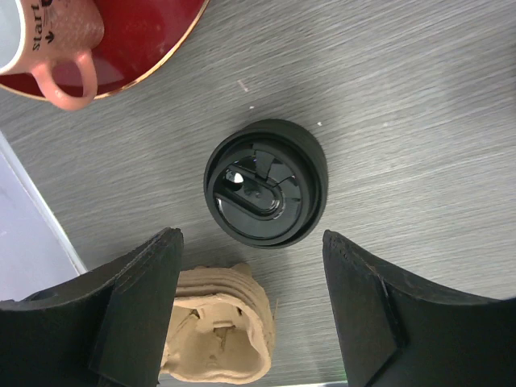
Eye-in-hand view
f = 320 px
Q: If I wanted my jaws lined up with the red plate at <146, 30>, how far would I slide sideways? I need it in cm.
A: It comes to 8.2 centimeters left.
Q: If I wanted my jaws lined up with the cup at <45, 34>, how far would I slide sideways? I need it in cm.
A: It comes to 11.9 centimeters left.
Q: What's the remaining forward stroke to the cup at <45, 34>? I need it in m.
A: About 0.108 meters along the axis.
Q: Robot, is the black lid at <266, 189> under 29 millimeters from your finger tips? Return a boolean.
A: false
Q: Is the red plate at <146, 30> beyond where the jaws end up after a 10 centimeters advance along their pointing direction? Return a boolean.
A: true
